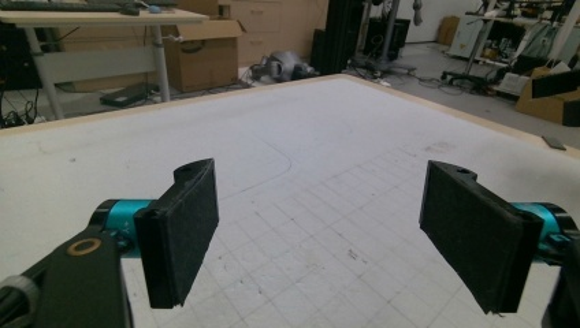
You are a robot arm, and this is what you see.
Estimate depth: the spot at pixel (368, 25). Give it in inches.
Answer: About 146.9 in.
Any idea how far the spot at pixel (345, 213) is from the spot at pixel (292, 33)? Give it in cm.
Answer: They're about 319.8 cm apart.
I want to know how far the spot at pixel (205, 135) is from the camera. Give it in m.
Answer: 0.366 m from the camera.
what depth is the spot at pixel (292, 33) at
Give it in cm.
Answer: The depth is 312.5 cm.
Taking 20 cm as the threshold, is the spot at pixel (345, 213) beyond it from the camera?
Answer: yes
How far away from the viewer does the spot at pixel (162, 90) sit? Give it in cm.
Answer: I'd estimate 188.0 cm.
